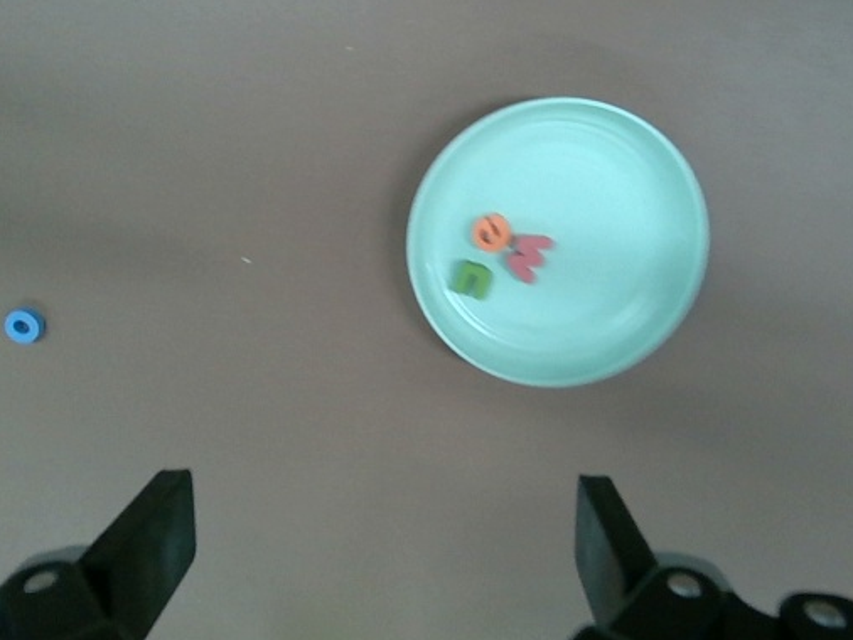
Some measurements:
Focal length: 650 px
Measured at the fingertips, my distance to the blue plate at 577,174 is 317 mm.
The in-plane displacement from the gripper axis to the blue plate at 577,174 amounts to 110 mm to the right and 79 mm up.
